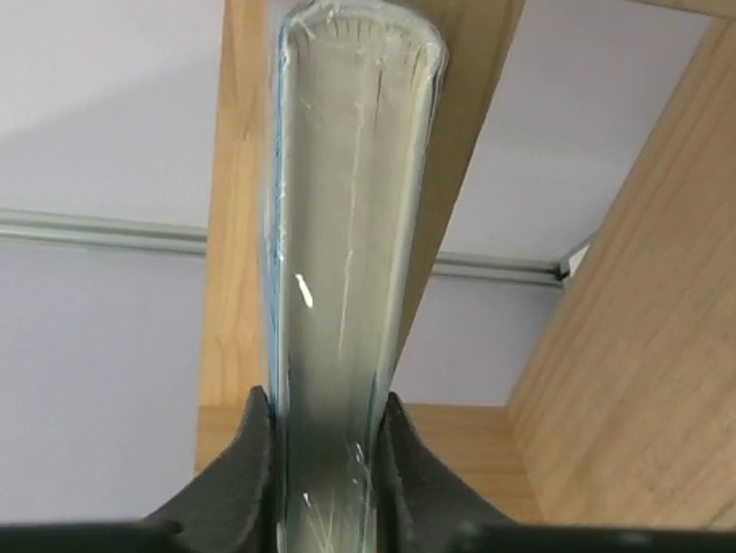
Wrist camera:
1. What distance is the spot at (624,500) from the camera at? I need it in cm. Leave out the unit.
39.0
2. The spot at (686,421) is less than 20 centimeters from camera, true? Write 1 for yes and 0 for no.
0
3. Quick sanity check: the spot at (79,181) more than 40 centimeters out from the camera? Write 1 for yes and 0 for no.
1
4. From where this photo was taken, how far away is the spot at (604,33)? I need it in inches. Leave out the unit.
21.3
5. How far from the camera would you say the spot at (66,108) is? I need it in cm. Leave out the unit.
59.4
